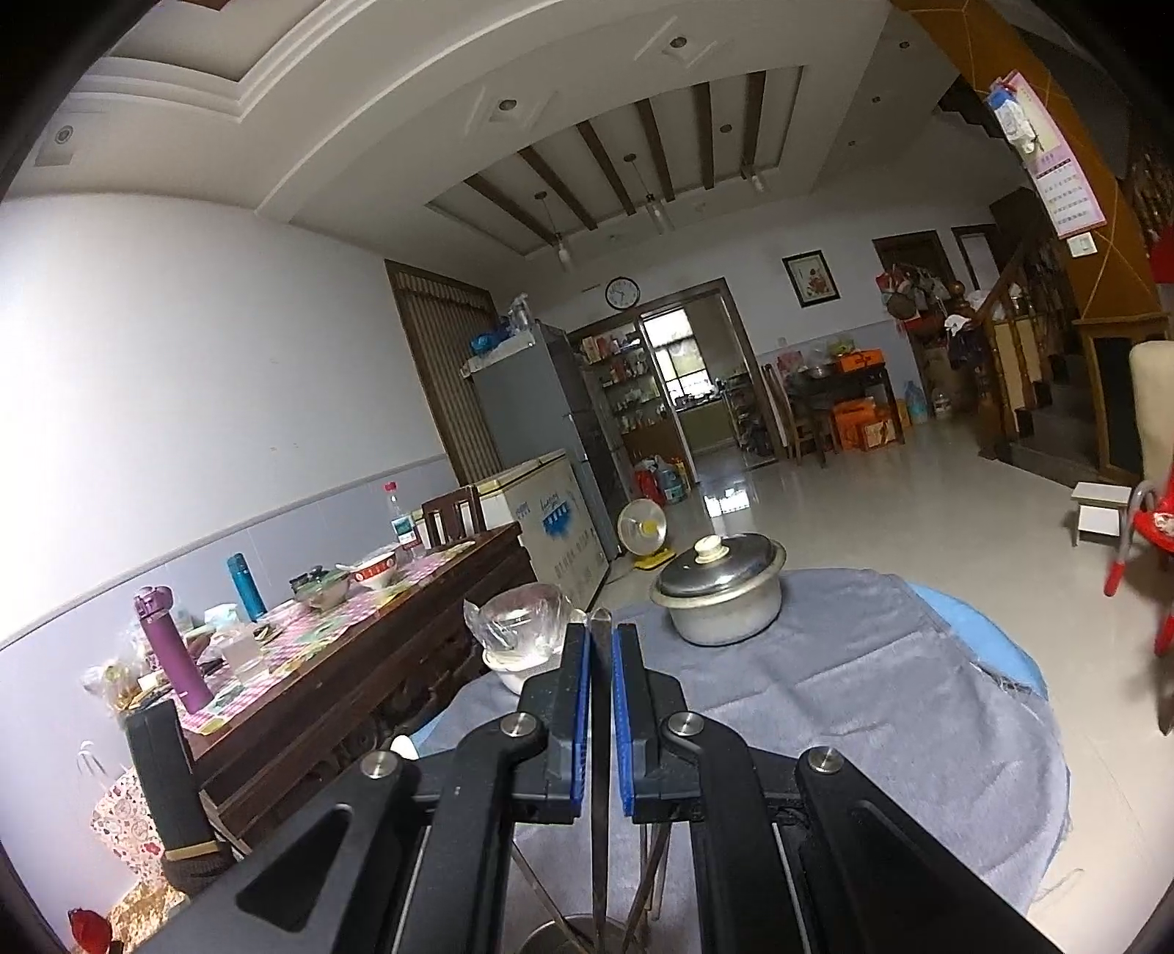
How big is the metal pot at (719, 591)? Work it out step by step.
Real size ≈ 20.5 cm
Edges: (675, 627), (782, 546)
Apparent size = √((782 - 675)² + (627 - 546)²) = 134 px
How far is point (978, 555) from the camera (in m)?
1.399
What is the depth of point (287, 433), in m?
1.601
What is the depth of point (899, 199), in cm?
323.4
